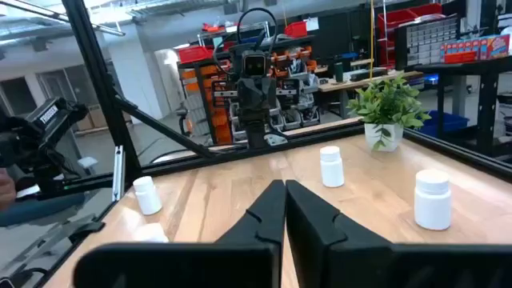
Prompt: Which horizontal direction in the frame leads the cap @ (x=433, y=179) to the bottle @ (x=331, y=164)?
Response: left

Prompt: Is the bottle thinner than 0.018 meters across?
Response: nope

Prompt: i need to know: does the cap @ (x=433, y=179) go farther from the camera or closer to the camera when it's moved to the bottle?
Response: farther

